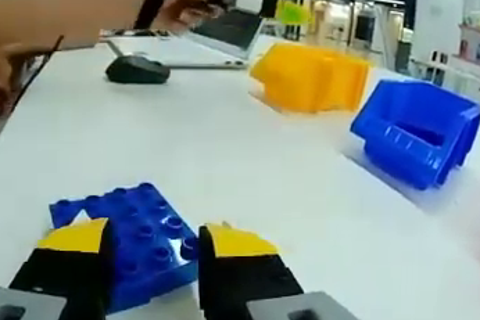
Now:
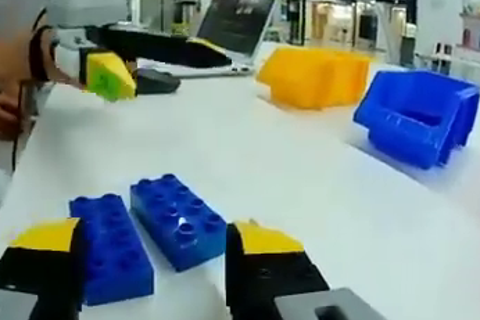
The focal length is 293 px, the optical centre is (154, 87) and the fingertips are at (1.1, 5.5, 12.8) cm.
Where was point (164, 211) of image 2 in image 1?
[136, 229]
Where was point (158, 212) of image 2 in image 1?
[131, 229]
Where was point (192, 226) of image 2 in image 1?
[167, 250]
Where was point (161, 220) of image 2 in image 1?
[133, 239]
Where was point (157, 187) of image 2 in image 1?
[132, 198]
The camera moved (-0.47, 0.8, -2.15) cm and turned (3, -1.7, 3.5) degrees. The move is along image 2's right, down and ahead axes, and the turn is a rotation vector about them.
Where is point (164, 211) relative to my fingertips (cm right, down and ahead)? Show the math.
Match in image 1: (136, 229)
Lens distortion: too large to triangulate
Estimated depth ~ 14.9 cm
Right of the camera ~ 0.5 cm
Down from the camera ~ 6.7 cm
From the fingertips = (right, down, depth) - fingertips = (0.5, 6.7, 14.9) - (1.1, 5.5, 12.8) = (-0.6, 1.2, 2.1) cm
Between the fingers? no
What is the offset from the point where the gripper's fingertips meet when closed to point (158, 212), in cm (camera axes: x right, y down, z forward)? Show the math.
Match in image 1: (131, 229)
Lens distortion: significant, but it mostly cancels in the depth
Corrected for the turn = (131, 229) rotated by (-3, 1.7, -3.5) degrees = (149, 249)
Disparity in y = 249 - 212 = 37 px
Pixels from centre = 249 - 87 = 162 px
Depth = (focal length * move down - pixels from centre * move ahead) / disparity = (293 * 0.8 - 162 * (-2.15)) / 37 = (234.4 - (-348.3)) / 37 = 582.7 / 37 = 15.7 cm
Right of the camera ~ 0.2 cm
Down from the camera ~ 7.2 cm
From the fingertips = (right, down, depth) - fingertips = (0.2, 7.2, 15.7) - (1.1, 5.5, 12.8) = (-0.9, 1.7, 2.9) cm
Between the fingers? no
